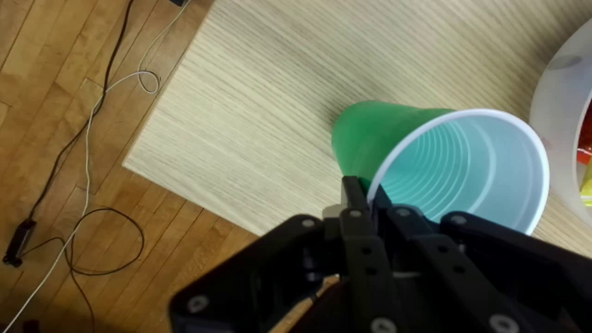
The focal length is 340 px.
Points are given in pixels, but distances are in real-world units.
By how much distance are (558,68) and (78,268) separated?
1.311m

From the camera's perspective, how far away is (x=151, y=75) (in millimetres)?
926

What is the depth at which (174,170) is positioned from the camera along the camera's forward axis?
0.281m

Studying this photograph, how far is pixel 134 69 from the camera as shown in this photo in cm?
91.5

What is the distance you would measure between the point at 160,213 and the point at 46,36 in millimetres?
567

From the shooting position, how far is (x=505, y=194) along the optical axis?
0.182 meters

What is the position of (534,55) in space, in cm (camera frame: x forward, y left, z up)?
(28.8, -20.1, 9.1)

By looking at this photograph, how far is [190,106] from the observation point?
26.5 centimetres

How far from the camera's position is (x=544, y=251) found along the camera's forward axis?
101mm

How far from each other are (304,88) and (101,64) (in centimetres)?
84.9

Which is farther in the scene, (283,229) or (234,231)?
(234,231)

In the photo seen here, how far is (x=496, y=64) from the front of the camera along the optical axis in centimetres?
28.7

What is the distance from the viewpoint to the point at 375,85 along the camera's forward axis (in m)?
0.279

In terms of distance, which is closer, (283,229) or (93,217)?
(283,229)

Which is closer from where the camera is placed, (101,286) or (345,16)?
(345,16)

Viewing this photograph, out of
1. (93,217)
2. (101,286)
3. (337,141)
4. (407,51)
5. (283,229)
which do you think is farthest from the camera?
(101,286)

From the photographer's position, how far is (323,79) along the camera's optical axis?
0.272 m

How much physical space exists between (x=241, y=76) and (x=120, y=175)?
0.900m

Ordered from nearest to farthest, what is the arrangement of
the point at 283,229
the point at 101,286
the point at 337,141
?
the point at 283,229 < the point at 337,141 < the point at 101,286

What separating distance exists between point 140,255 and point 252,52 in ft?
3.472

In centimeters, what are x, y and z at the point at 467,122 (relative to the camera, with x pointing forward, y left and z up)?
(18.9, -9.5, 2.3)

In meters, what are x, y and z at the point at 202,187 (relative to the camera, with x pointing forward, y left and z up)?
(0.289, 0.083, -0.021)

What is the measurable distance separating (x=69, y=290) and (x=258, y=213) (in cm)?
115.4
